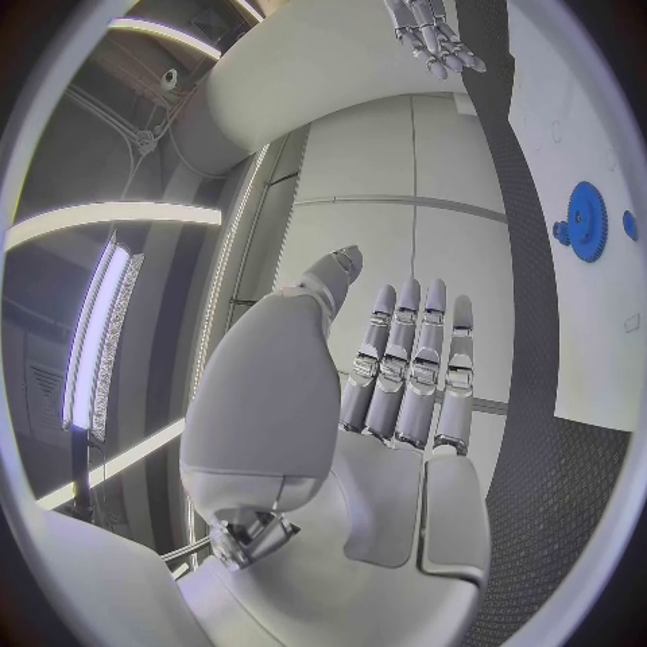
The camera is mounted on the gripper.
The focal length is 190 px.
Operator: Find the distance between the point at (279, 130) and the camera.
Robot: Roughly 124 cm from the viewpoint.
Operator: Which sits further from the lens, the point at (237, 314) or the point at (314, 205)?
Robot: My answer is the point at (237, 314).
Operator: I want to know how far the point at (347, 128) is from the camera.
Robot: The point at (347, 128) sits about 119 cm away.
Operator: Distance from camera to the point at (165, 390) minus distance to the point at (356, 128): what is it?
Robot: 21 cm farther.
